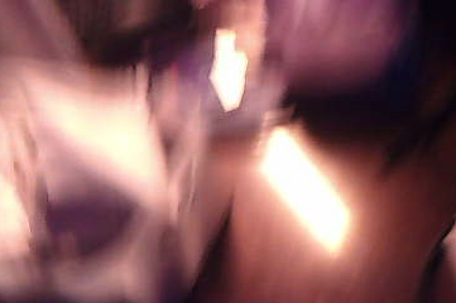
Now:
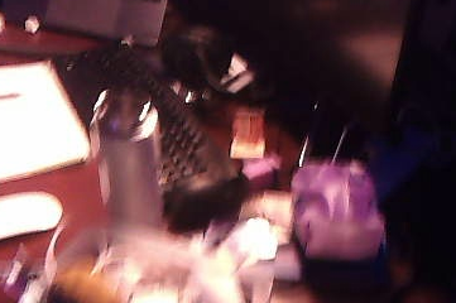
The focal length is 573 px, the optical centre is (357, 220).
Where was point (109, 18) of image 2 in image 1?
out of view
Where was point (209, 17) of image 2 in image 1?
out of view
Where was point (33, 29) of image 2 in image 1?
out of view
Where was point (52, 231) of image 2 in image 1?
out of view
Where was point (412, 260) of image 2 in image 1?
out of view
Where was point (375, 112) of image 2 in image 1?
out of view
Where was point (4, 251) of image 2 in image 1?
out of view
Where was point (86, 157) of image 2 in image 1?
out of view
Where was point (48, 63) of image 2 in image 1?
out of view
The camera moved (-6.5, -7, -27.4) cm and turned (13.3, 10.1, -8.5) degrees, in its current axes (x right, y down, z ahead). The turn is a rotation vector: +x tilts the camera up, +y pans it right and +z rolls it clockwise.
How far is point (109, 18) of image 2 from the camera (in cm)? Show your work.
In image 1: out of view, so can't triangulate
Depth ≈ 112.4 cm
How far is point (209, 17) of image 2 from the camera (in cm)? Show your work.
In image 1: out of view, so can't triangulate
Depth ≈ 115.4 cm
